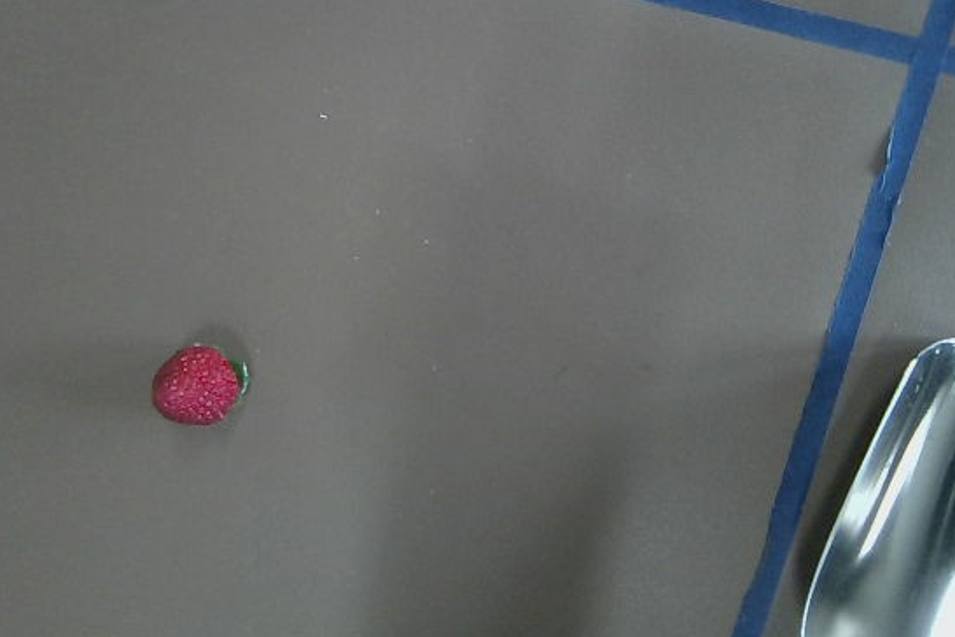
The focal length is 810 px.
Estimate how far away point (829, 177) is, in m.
0.294
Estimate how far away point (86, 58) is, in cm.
34.7
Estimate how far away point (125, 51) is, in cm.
34.4
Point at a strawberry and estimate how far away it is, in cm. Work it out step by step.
Position in the image: (200, 384)
Opposite edges: (179, 422), (218, 349)
Span in the image = √((218 - 179)² + (422 - 349)²) = 83 px
Actual span ≈ 3.0 cm
Distance = focal length × actual span / span in the image = 810 × 3.0 / 83 = 29.3 cm
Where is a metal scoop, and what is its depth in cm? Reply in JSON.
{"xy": [931, 567], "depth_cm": 26.8}
